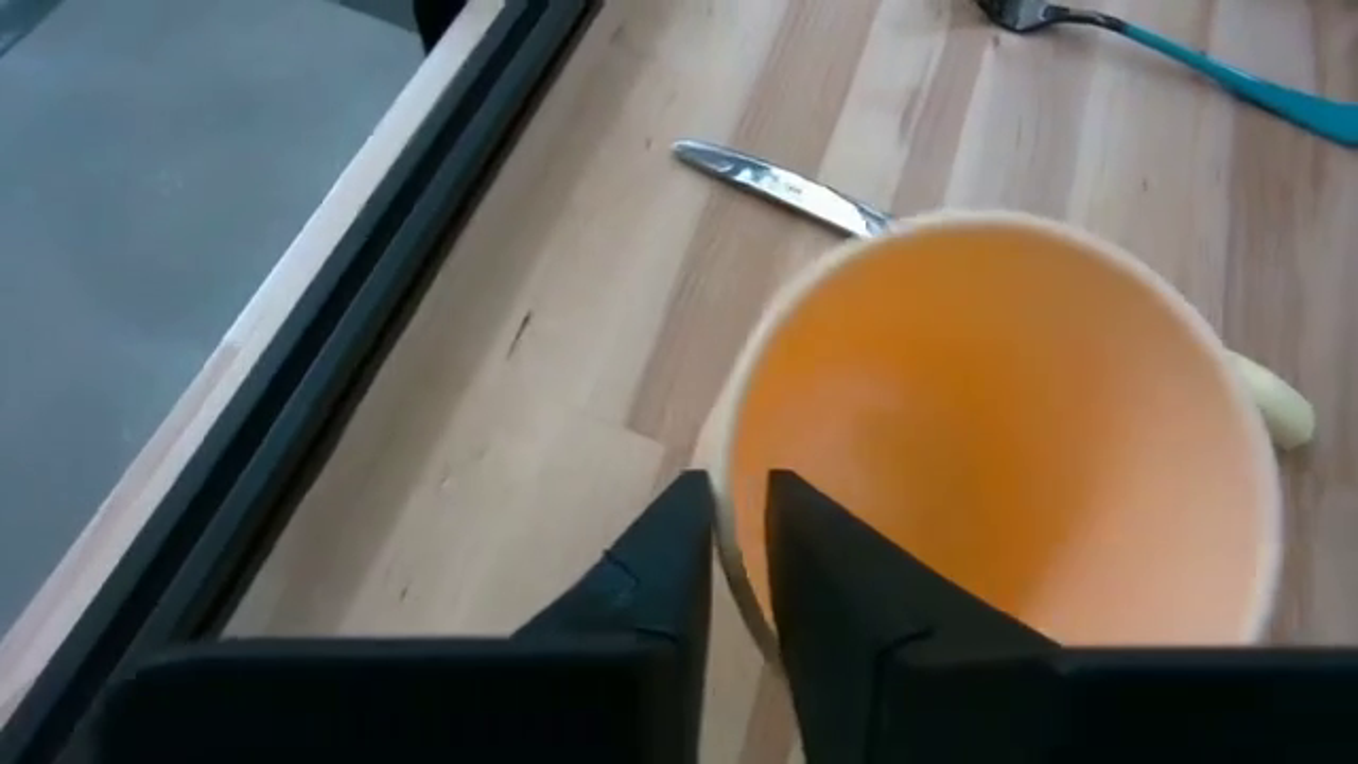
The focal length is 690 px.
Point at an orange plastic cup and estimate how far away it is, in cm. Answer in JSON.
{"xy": [991, 385], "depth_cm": 14.4}
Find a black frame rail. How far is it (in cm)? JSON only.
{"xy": [172, 591], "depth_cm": 15.4}
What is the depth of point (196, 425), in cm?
17.2
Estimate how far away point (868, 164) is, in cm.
24.2
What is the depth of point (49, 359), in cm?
104.0
